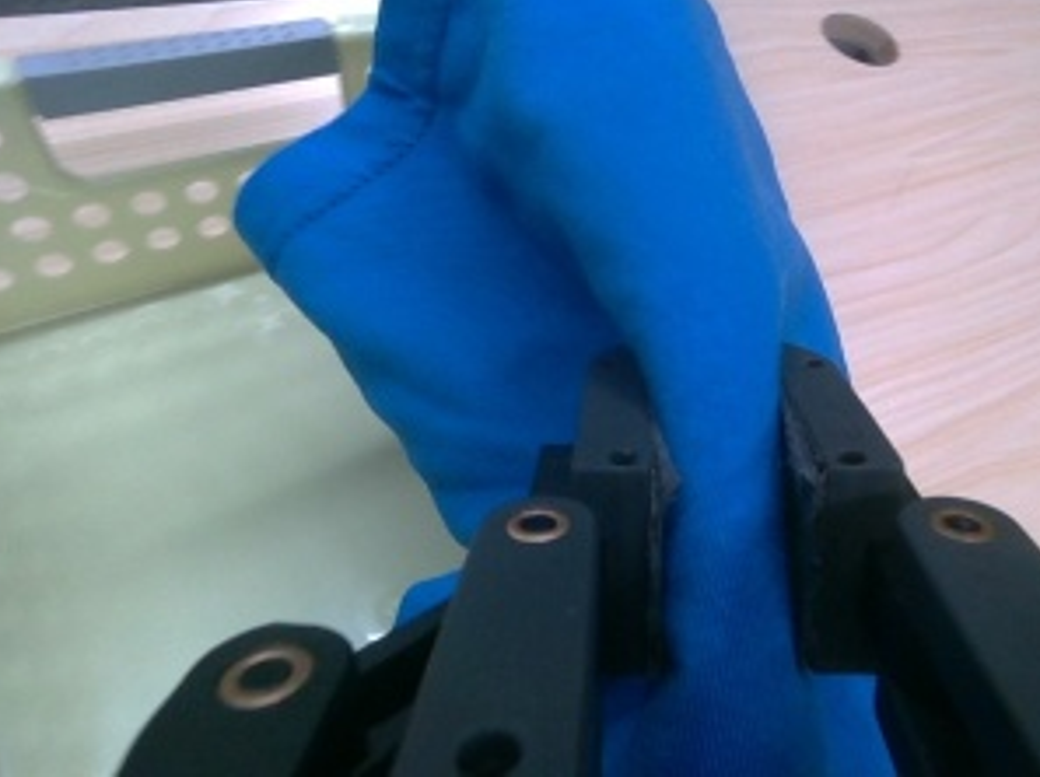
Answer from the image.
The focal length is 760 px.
[request] I'm about to grab the grey handle strip @ (103, 78). How wide is it?
[reply] 1.4 centimetres.
[request] Between the blue cloth @ (456, 218) and the grey handle strip @ (103, 78), what's the distance?
[reply] 13.6 centimetres.
